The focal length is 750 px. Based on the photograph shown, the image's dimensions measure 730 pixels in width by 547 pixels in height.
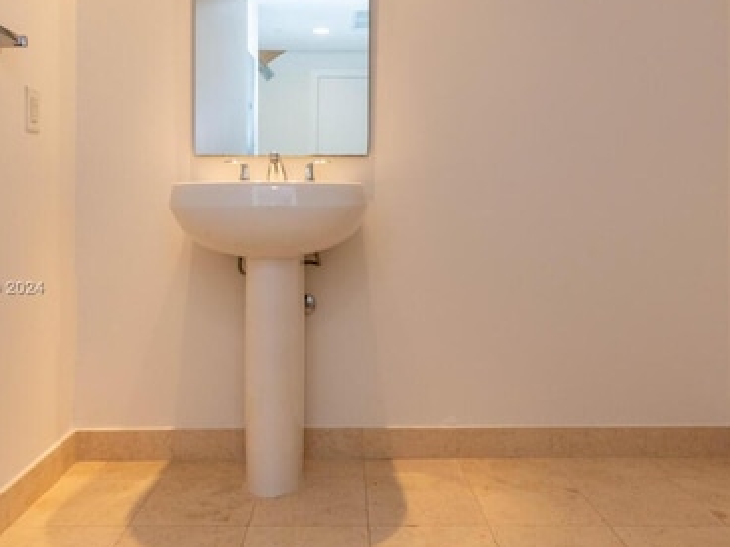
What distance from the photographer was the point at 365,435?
236cm

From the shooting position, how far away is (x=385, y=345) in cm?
237

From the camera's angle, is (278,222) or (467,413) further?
(467,413)

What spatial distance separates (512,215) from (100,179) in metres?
1.27

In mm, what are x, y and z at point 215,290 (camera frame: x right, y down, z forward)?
(-457, 53, 2372)

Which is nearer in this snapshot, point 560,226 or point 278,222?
point 278,222

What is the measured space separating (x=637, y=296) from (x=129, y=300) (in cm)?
158

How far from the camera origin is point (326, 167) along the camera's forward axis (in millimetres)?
2358

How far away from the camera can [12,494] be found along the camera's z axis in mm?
1904

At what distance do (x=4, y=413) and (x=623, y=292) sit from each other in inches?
70.0

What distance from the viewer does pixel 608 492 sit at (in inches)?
80.4

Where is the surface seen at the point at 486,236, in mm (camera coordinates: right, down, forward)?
(387, -115, 2358)

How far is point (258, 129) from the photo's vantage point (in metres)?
2.36

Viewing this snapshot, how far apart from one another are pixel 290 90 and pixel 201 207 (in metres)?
0.61

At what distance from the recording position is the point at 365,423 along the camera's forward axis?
7.77 ft

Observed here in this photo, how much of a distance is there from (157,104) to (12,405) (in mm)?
975

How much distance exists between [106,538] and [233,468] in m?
0.53

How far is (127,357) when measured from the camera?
7.77 ft

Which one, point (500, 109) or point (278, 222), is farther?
point (500, 109)

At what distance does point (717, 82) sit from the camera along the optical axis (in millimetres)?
2337

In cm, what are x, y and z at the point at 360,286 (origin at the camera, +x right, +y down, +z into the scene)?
(-1, 4, 237)
